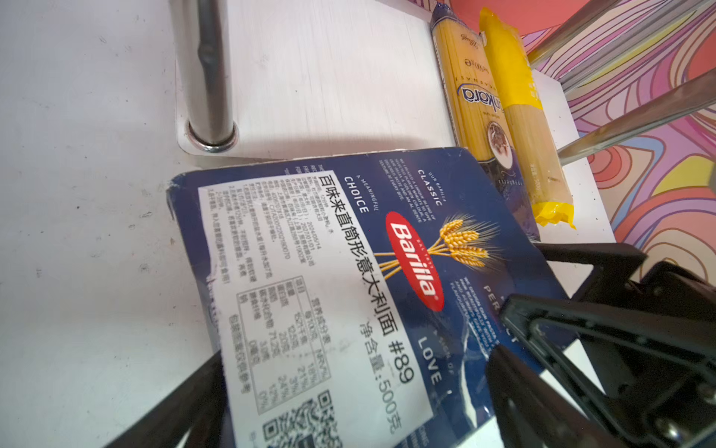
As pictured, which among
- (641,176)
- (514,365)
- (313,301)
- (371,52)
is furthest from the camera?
(641,176)

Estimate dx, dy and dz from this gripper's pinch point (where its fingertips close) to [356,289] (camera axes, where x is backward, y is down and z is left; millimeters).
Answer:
(-17, -21, 1)

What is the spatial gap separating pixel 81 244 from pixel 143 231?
0.112ft

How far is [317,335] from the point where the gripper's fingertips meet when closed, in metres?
0.019

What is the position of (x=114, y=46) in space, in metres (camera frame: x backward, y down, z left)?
(-0.215, -0.140, 0.211)

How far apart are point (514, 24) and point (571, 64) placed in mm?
275

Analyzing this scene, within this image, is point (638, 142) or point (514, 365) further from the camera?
point (638, 142)

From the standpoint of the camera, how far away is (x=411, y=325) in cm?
11.4

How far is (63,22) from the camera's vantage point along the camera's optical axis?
20.2cm

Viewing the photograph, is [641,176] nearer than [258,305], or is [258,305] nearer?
[258,305]

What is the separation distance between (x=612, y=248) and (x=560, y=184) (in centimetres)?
19.1

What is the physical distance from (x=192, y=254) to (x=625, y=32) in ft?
3.280

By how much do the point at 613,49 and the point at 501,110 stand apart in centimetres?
64.5

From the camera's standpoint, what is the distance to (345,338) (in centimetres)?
10.0

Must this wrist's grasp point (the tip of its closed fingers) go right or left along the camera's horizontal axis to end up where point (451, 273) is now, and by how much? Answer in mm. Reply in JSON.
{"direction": "right", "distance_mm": 51}

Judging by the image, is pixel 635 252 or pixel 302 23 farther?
pixel 302 23

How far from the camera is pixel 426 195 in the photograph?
0.166 metres

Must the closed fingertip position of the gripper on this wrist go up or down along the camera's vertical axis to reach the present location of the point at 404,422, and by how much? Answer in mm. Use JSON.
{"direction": "down", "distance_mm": 21}

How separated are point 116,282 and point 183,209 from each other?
0.411 ft

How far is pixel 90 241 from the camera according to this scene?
176 millimetres

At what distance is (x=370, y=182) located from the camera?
0.155 m

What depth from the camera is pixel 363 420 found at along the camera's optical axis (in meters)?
0.091

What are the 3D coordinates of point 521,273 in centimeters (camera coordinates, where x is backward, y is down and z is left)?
(-15.9, 3.1, -10.4)

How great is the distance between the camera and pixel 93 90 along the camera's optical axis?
200 mm

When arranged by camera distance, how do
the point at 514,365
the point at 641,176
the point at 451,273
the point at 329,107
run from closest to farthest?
the point at 514,365
the point at 451,273
the point at 329,107
the point at 641,176

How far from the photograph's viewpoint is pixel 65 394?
0.506 ft

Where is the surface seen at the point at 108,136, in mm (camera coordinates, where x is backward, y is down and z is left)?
(-196, -62, 197)
